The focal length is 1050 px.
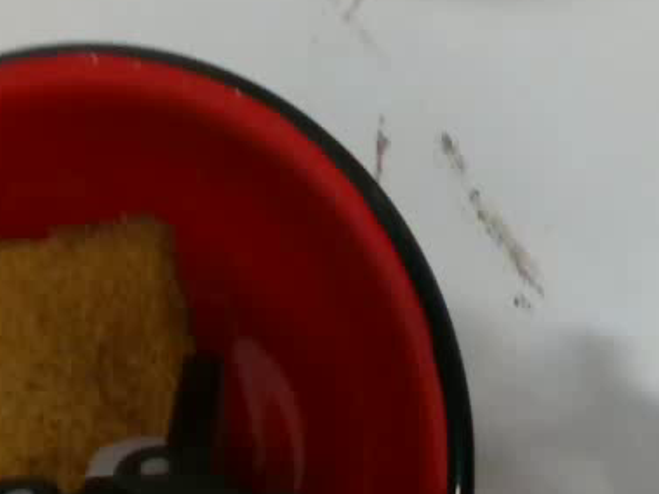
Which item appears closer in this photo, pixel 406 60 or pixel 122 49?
pixel 122 49

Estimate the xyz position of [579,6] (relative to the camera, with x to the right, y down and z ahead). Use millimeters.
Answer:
(56, -54, 240)

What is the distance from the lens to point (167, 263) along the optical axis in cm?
23.4

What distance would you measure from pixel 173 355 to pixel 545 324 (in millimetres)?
80

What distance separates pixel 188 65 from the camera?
20.5 centimetres

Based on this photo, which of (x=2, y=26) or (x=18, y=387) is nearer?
(x=18, y=387)

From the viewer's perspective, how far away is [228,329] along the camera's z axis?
9.37 inches

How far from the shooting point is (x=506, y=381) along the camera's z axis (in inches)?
8.89

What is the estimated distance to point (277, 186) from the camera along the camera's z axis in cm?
21.1

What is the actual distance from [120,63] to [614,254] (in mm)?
110

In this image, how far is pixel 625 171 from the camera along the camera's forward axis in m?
0.230

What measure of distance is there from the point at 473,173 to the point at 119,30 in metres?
0.096

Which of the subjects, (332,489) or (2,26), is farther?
(2,26)

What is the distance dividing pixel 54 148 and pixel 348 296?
0.069m

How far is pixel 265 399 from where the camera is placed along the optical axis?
0.766 ft

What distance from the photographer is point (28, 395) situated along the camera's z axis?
0.206m

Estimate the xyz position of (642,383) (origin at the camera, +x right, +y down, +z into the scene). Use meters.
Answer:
(0.064, 0.028, 0.220)

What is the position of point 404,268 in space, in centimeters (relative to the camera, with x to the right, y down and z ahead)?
(1.4, 0.4, 19.6)

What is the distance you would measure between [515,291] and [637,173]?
3.6 centimetres

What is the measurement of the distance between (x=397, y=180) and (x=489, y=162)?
0.021m

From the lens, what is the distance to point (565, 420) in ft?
0.728
